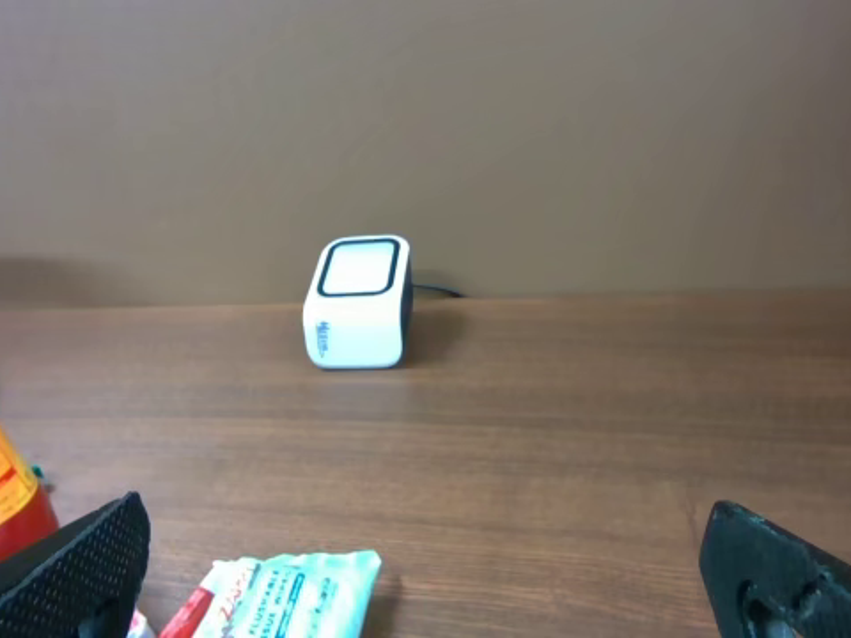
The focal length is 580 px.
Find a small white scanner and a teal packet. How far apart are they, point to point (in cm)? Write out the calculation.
Small white scanner: at (357, 302), depth: about 50.8 cm
Teal packet: at (295, 594), depth: about 27.1 cm
Difference in the image plane: about 14.5 cm
Depth difference = 50.8 - 27.1 = 23.7 cm
Distance = sqrt(difference in the image plane^2 + depth difference^2) = sqrt(14.5^2 + 23.7^2) = 27.8 cm
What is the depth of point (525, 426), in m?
0.423
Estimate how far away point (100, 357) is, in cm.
60.3
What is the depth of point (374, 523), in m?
0.350
